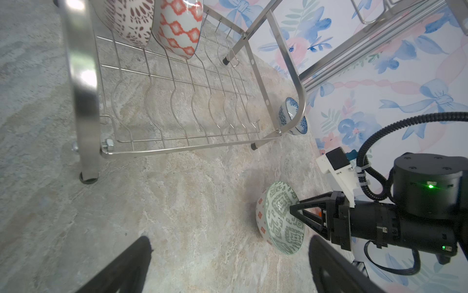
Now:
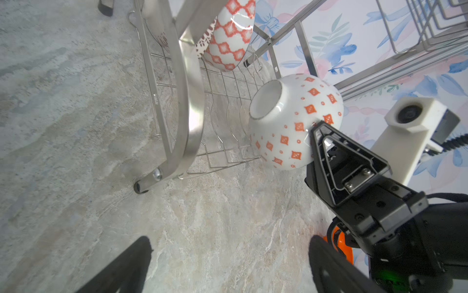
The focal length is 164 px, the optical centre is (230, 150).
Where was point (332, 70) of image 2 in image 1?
[311, 48]
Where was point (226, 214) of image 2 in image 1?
[211, 193]
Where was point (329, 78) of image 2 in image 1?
[309, 56]
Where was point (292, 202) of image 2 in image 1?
[283, 179]
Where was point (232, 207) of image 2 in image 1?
[217, 187]
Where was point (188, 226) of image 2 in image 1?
[170, 206]
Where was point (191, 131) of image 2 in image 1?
moved
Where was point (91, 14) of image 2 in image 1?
[46, 8]
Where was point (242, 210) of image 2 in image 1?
[228, 189]
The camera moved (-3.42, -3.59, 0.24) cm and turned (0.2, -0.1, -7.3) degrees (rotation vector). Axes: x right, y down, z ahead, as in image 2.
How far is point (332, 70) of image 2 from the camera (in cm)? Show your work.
Match in image 1: (311, 48)
Lens distortion: small, but non-square pixels can throw off triangulation
Estimated depth ≈ 63.0 cm
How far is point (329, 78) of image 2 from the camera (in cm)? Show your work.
Match in image 1: (309, 56)
Lens distortion: small, but non-square pixels can throw off triangulation
Estimated depth ≈ 66.5 cm
